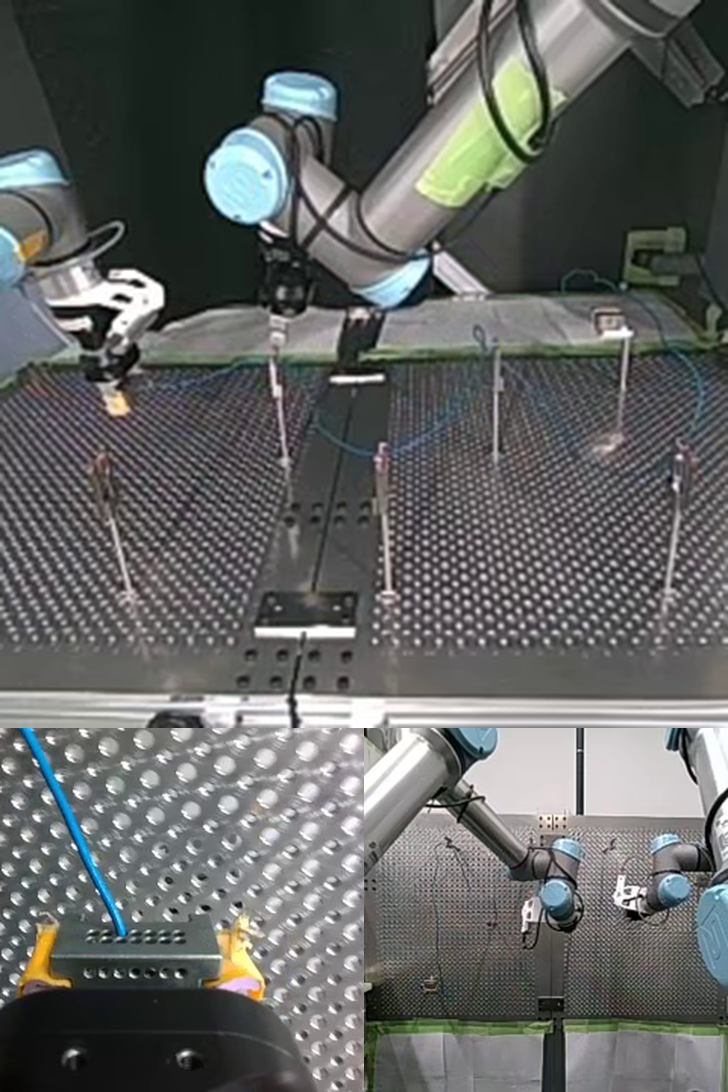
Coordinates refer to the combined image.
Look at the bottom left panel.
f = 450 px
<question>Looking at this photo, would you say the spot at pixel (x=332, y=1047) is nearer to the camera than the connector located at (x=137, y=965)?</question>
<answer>Nope.</answer>
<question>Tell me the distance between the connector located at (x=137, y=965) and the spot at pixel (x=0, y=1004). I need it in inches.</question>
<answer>10.0 inches.</answer>
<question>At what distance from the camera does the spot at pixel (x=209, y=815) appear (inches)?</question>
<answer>9.9 inches.</answer>
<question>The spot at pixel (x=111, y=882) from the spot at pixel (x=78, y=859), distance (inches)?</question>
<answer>1.0 inches.</answer>
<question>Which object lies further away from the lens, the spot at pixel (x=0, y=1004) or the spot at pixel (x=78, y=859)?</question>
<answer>The spot at pixel (x=0, y=1004).</answer>
